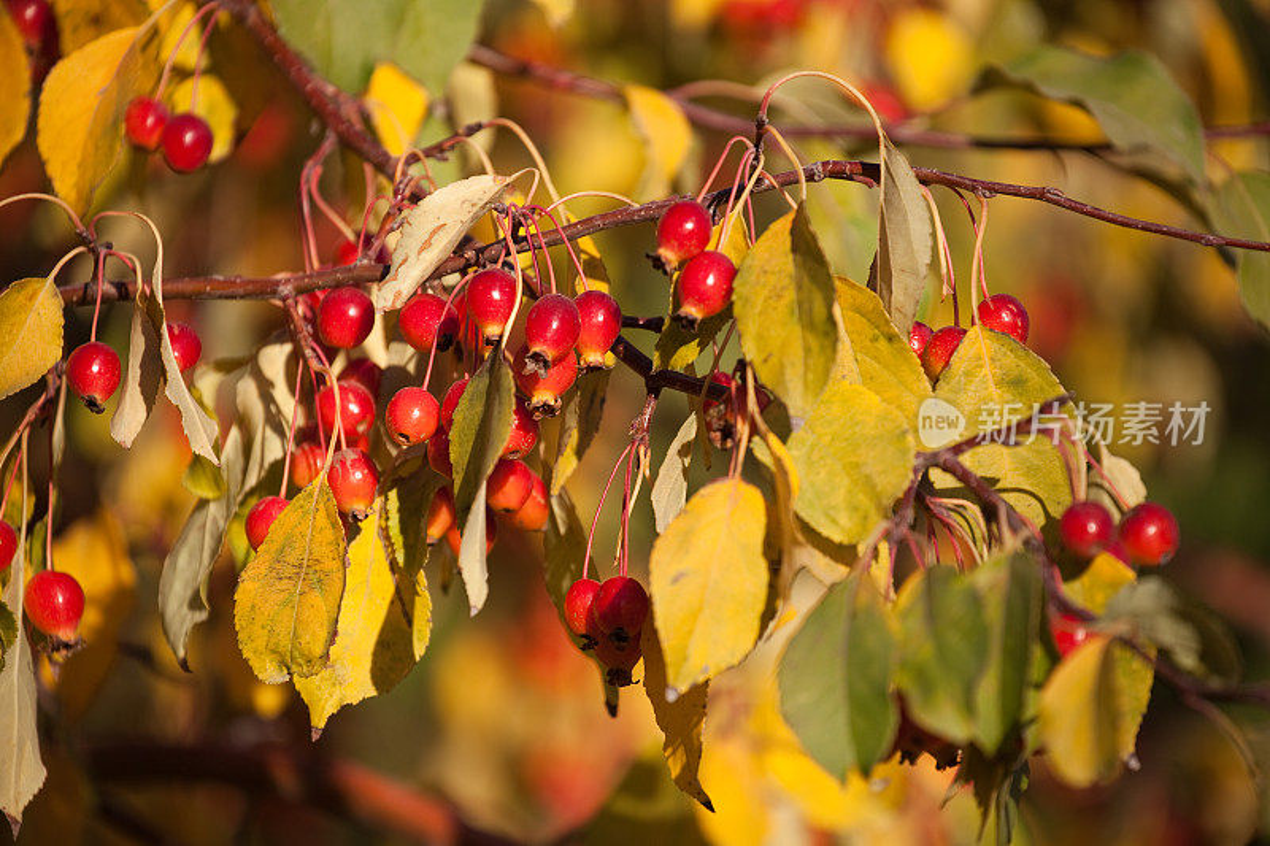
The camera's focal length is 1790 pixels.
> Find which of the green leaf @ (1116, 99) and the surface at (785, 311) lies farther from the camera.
The green leaf @ (1116, 99).
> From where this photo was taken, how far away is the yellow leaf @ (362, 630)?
About 283 millimetres.
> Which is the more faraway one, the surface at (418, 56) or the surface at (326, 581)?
The surface at (418, 56).
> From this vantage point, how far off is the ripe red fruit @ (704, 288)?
About 254 millimetres.
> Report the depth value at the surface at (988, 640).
About 231 millimetres.
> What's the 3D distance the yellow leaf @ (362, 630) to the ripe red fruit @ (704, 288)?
About 80 millimetres.
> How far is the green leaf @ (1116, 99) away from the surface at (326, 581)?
About 212 millimetres.
